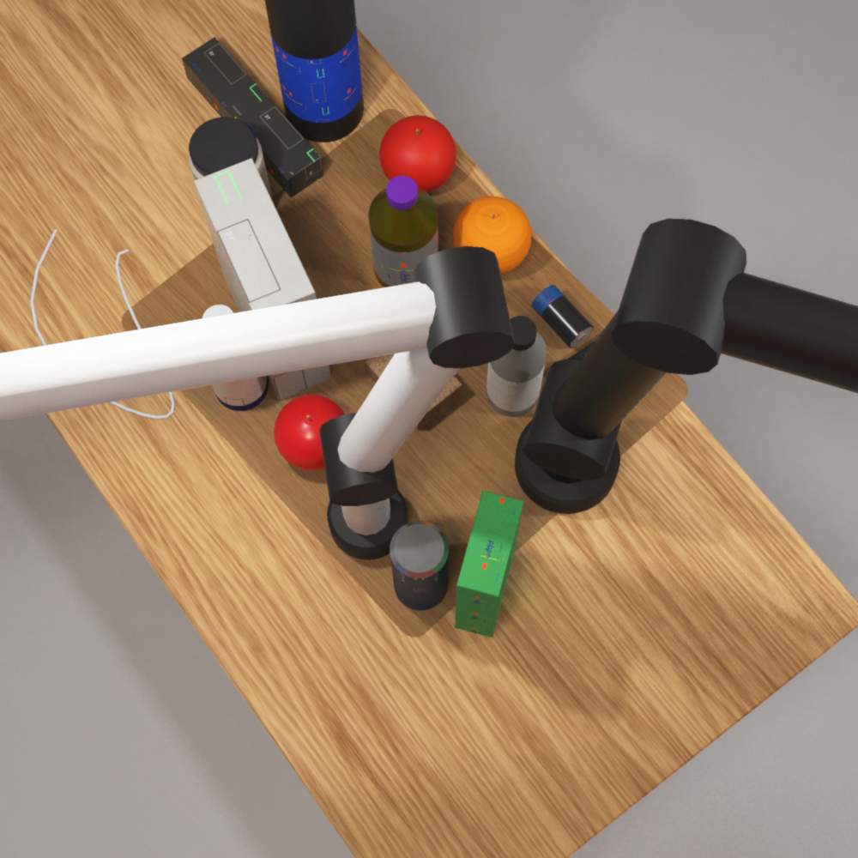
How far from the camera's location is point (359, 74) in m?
1.516

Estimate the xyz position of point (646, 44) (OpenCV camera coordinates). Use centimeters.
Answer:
(38.6, -68.3, 253.1)

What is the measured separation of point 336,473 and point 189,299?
15.12 inches

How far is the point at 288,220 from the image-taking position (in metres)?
1.544

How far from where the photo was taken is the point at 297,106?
5.000 ft

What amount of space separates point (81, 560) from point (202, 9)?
93.3 cm

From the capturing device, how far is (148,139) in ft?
5.188

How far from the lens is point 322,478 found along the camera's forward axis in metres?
1.440

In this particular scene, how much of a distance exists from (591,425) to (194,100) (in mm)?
651

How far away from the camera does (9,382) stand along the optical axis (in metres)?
0.972

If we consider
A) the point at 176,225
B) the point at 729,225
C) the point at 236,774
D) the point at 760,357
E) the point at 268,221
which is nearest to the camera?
the point at 760,357

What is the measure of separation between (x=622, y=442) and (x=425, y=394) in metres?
0.436

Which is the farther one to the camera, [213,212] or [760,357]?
[213,212]

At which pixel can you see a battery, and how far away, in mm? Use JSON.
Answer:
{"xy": [562, 316], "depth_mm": 1466}

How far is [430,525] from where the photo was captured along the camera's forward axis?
1.284 m

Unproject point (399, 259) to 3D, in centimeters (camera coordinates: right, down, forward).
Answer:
(-3.0, -17.0, 143.5)

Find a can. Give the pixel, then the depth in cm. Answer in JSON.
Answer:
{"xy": [419, 564], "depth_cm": 127.0}

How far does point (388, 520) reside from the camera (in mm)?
1386
